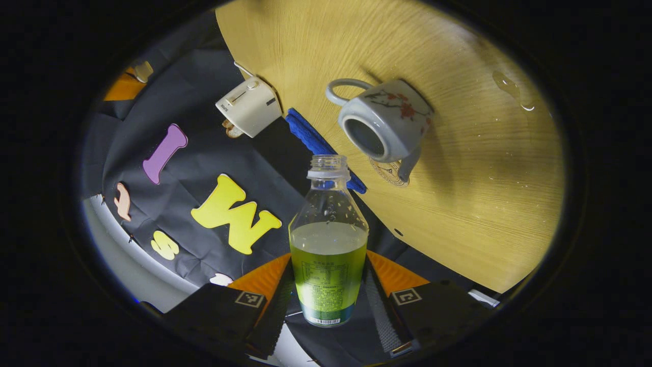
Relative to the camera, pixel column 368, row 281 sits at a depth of 100 millimeters.
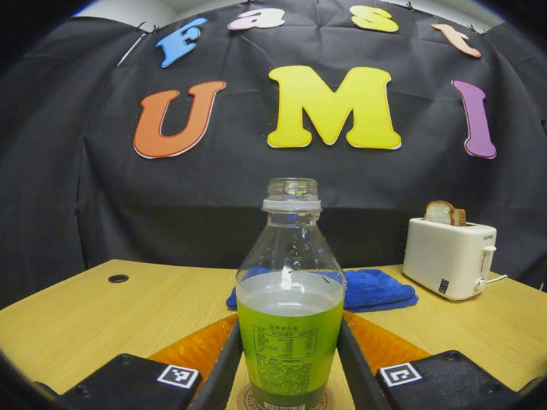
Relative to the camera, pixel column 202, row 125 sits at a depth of 555 millimeters.
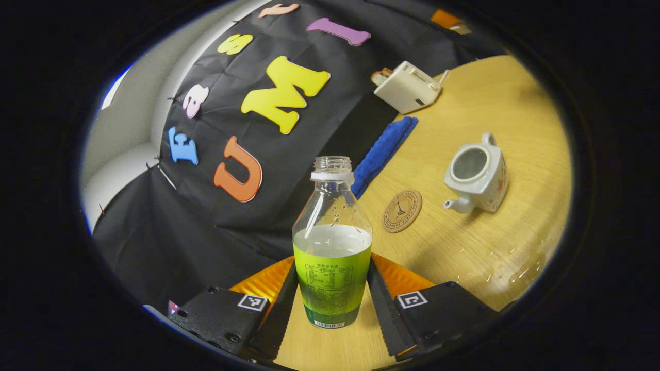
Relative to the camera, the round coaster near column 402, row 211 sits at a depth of 258 millimeters.
